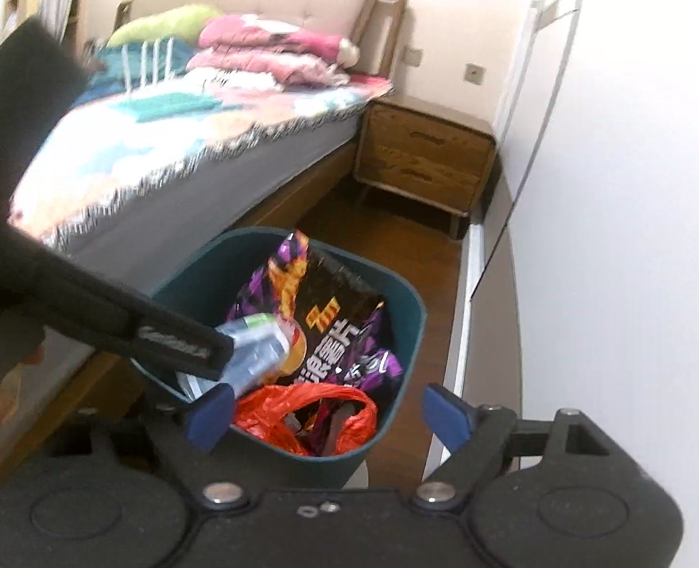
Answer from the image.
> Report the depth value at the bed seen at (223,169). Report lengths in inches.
22.0 inches
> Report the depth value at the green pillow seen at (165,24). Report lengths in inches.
44.8 inches
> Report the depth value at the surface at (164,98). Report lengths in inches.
26.3 inches
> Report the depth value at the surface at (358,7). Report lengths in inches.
45.6 inches
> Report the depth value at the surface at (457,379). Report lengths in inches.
27.8 inches
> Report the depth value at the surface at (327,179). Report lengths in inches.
42.2 inches
